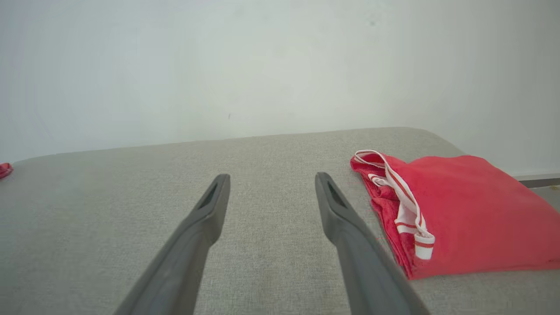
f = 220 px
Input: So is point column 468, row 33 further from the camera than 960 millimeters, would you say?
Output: No
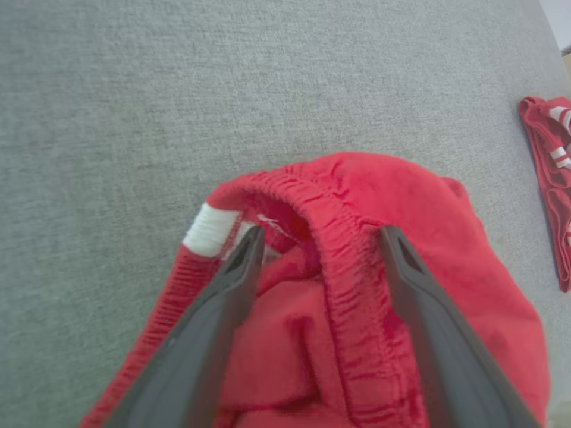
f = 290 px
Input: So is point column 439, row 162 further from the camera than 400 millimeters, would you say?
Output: No
